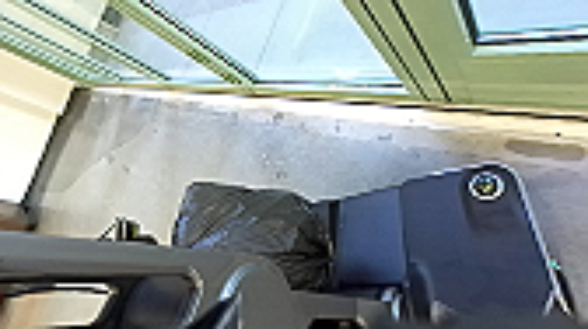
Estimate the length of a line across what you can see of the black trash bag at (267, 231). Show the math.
True size: about 31.9 cm
Opposite edges: (183, 200), (331, 255)
Size in pixels = sqrt((331 - 183)^2 + (255 - 200)^2) = 158 px
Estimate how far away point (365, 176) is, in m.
1.061
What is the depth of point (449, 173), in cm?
64.9
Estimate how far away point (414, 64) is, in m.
0.800
